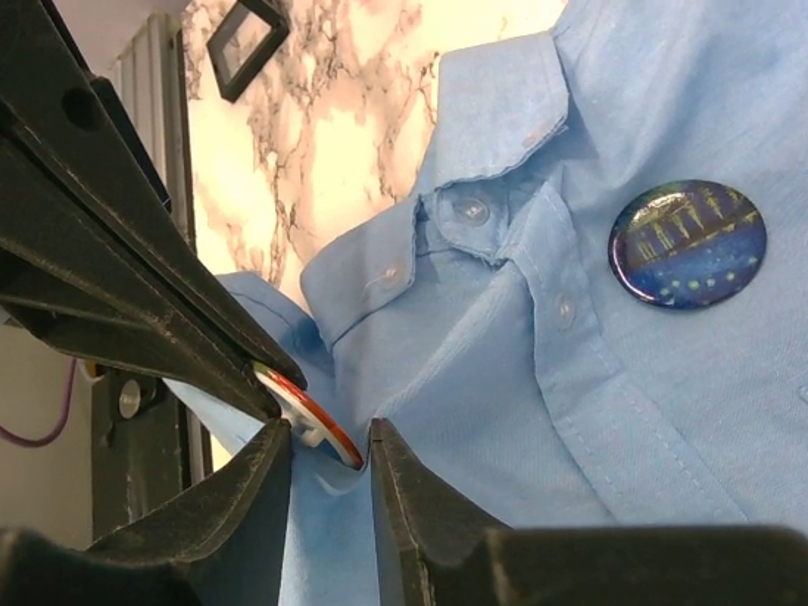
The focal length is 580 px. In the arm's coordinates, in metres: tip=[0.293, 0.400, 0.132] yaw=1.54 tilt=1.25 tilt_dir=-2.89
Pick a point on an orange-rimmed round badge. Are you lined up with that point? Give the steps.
Orange-rimmed round badge: pixel (314, 425)
Where the gripper would land if it went straight down: (329, 432)
Gap right in the picture ≈ 0.004 m
Gap up in the picture ≈ 0.000 m
Picture right, in the arm's axes = (cos(yaw), sin(yaw)) = (cos(1.54), sin(1.54)) = (0.031, 1.000)
Picture up, in the arm's axes = (-sin(yaw), cos(yaw)) = (-1.000, 0.031)
Move = gap right * picture right + gap up * picture up = 0.004 * (0.031, 1.000) + 0.000 * (-1.000, 0.031) = (0.000, 0.004) m
Target = tip + move = (0.293, 0.400) + (0.000, 0.004) = (0.293, 0.404) m
Length of the move = sqrt(0.000^2 + 0.004^2) = 0.004 m
Lined up (within 0.02 m)? 0.004 < 0.02, so yes
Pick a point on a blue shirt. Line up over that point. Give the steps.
Blue shirt: pixel (474, 322)
Where the gripper would land if it went straight down: (329, 432)
Gap right in the picture ≈ 0.019 m
Gap up in the picture ≈ 0.038 m
Picture right, in the arm's axes = (cos(yaw), sin(yaw)) = (cos(1.54), sin(1.54)) = (0.031, 1.000)
Picture up, in the arm's axes = (-sin(yaw), cos(yaw)) = (-1.000, 0.031)
Move = gap right * picture right + gap up * picture up = 0.019 * (0.031, 1.000) + 0.038 * (-1.000, 0.031) = (-0.037, 0.020) m
Target = tip + move = (0.293, 0.400) + (-0.037, 0.020) = (0.256, 0.420) m
Length of the move = sqrt((-0.037)^2 + 0.020^2) = 0.042 m
Lined up before the move (within 0.02 m)? 0.042 >= 0.02, so no
